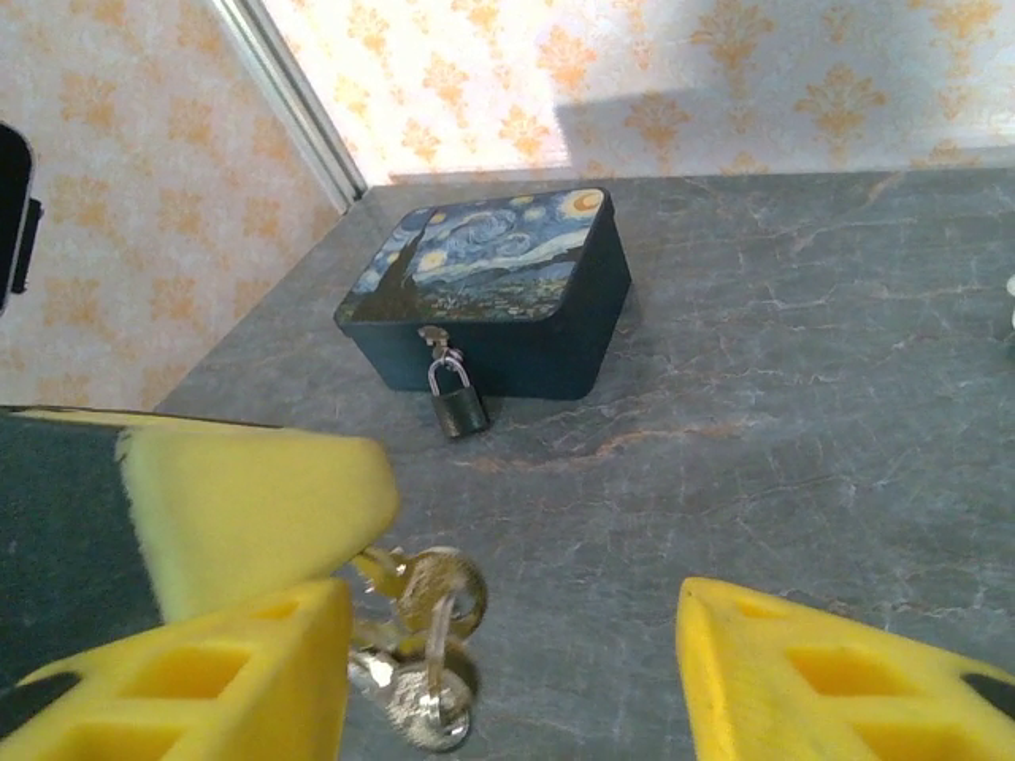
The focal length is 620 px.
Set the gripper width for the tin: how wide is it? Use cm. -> 19.8 centimeters or so.
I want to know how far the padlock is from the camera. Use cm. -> It's about 39.7 centimeters away.
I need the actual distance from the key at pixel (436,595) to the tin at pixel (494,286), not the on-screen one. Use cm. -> About 28.6 centimeters apart.
